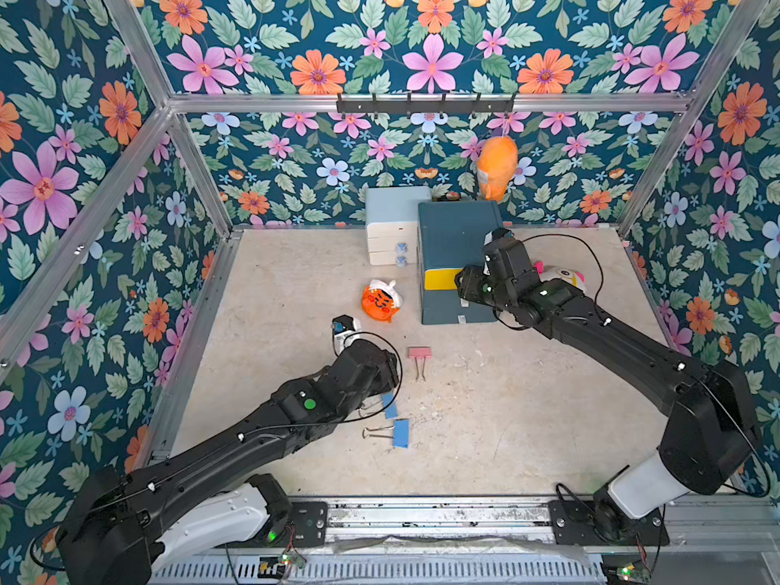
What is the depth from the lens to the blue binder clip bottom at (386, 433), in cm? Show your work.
True size ~ 10.0 cm
Opposite edges: (362, 433), (411, 433)
Apparent size = 411 - 362 = 49 px
Focal length ~ 420 px
Depth = focal length * true size / apparent size = 420 * 10.0 / 49 = 85.7 cm
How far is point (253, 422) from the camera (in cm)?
52.0
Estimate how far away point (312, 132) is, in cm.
102.9
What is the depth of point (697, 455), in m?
0.446
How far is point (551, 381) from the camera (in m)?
0.926
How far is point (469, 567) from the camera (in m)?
0.713
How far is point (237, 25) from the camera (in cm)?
83.7
